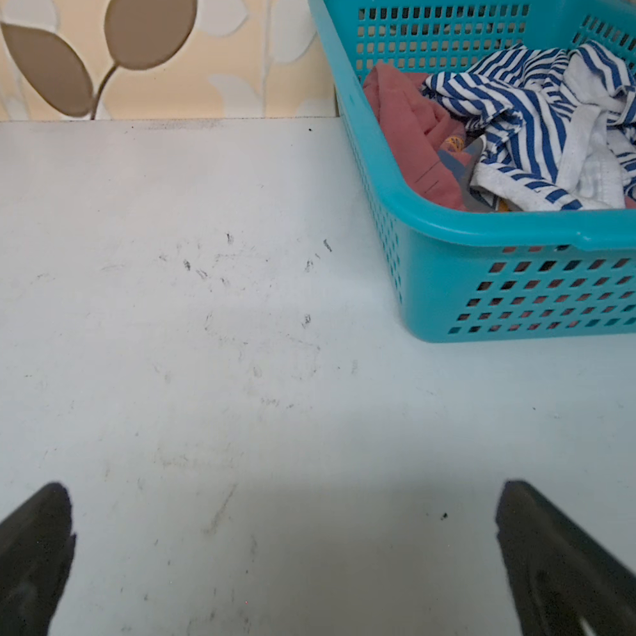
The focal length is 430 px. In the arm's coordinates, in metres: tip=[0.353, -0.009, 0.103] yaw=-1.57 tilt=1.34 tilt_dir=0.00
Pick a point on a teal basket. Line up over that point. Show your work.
Teal basket: at (557, 274)
Going straight down, the gripper lands at: (275, 624)
Error right in the picture ≈ 0.122 m
Error up in the picture ≈ 0.099 m
Picture right, in the arm's axes = (cos(yaw), sin(yaw)) = (cos(-1.57), sin(-1.57)) = (0.001, -1.000)
Picture up, in the arm's axes = (-sin(yaw), cos(yaw)) = (1.000, 0.001)
Move = error right × picture right + error up × picture up = 0.122 × (0.001, -1.000) + 0.099 × (1.000, 0.001) = (0.099, -0.122) m
Target = tip + move = (0.353, -0.009) + (0.099, -0.122) = (0.452, -0.131) m
Distance to move = √(0.099² + (-0.122)²) = 0.157 m
Lined up to begin with (within 0.02 m)? 0.157 ≥ 0.02, so no
